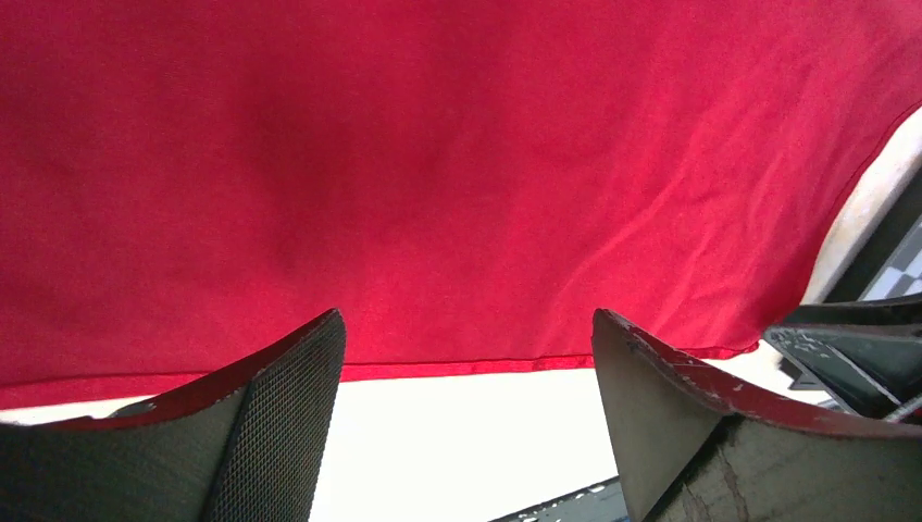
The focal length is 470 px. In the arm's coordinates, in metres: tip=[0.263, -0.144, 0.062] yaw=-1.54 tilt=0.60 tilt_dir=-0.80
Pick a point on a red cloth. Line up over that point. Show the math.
Red cloth: pixel (465, 169)
Spot straight below the gripper: (411, 257)
Error right in the picture ≈ 0.023 m
Error up in the picture ≈ 0.033 m
Picture right, in the arm's axes = (cos(yaw), sin(yaw)) = (cos(-1.54), sin(-1.54)) = (0.031, -1.000)
Picture up, in the arm's axes = (-sin(yaw), cos(yaw)) = (1.000, 0.031)
Move = error right × picture right + error up × picture up = 0.023 × (0.031, -1.000) + 0.033 × (1.000, 0.031) = (0.034, -0.022) m
Goal = tip + move = (0.263, -0.144) + (0.034, -0.022) = (0.297, -0.166) m
Distance to move = √(0.034² + (-0.022)²) = 0.040 m
Lined up before the move (within 0.02 m)? 0.040 ≥ 0.02, so no
